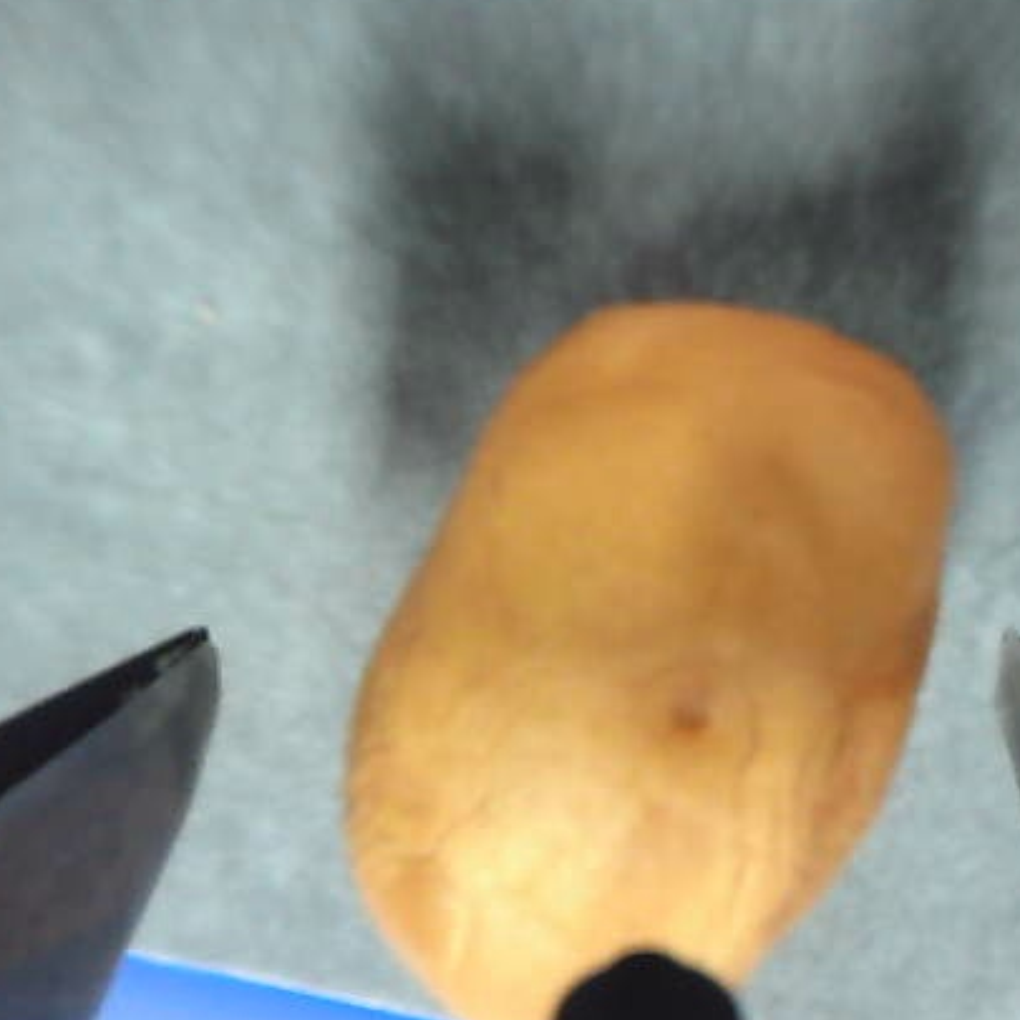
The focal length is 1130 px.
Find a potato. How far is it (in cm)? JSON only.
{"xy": [638, 703], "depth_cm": 9.9}
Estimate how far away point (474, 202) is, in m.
0.147
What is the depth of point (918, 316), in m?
0.142
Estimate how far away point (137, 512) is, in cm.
16.7
